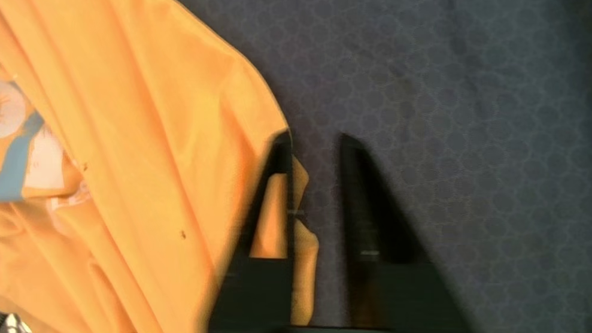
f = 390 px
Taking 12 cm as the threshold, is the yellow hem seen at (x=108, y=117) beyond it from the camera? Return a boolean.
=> True
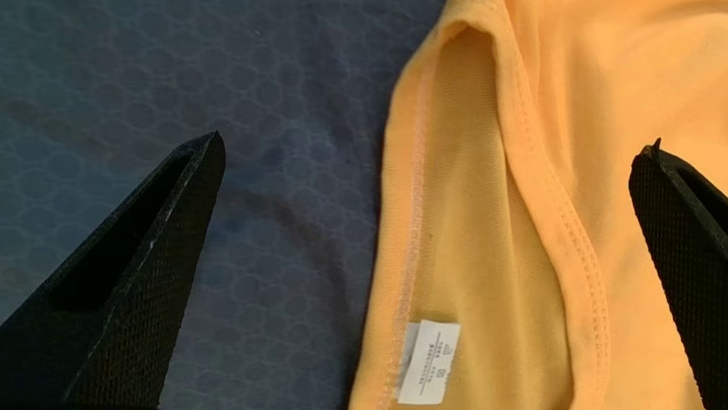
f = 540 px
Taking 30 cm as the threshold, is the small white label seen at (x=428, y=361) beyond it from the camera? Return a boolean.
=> False
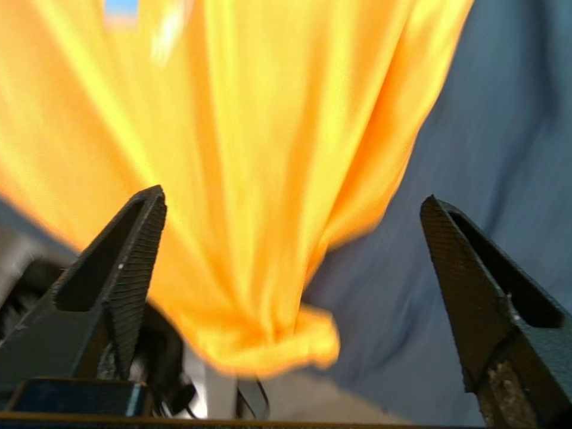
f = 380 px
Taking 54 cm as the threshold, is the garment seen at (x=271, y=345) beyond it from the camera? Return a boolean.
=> False
